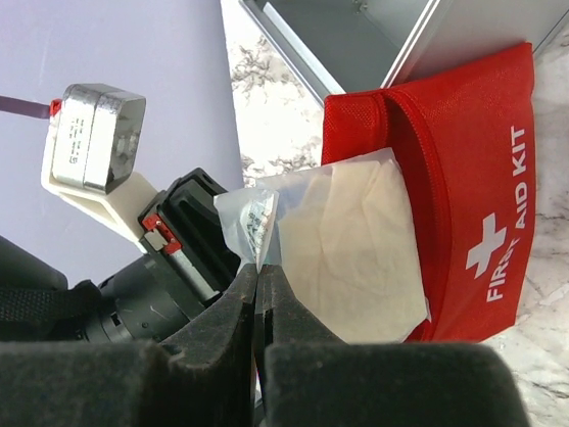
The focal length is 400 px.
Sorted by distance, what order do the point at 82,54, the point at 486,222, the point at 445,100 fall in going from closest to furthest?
the point at 445,100 < the point at 486,222 < the point at 82,54

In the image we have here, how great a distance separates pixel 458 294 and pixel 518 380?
143mm

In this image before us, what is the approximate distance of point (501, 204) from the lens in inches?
8.18

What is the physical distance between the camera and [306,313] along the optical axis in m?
0.10

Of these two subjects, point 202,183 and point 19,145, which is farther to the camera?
point 19,145

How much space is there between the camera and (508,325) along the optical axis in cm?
27.4

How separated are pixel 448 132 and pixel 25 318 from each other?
20.8cm

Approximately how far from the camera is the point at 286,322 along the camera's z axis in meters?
0.09

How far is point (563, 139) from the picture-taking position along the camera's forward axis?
242 millimetres

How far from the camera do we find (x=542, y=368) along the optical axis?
277 millimetres

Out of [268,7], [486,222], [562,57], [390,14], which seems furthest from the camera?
[390,14]

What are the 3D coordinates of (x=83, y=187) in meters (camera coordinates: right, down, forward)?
(-0.083, -0.011, 0.164)

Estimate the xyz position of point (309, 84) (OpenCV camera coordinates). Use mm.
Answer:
(15, -78, 245)

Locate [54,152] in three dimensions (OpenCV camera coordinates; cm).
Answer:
(-9.3, -2.5, 16.2)

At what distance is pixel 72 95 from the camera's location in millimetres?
160

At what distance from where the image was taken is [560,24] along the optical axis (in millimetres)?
226

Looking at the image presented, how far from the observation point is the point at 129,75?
53.8 centimetres

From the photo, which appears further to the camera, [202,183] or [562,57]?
[562,57]

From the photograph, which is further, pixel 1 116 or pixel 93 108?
pixel 1 116

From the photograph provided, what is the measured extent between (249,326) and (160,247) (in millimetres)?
100

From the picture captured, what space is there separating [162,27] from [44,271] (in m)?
0.46

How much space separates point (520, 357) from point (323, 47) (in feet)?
0.85

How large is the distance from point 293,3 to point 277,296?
10.34 inches
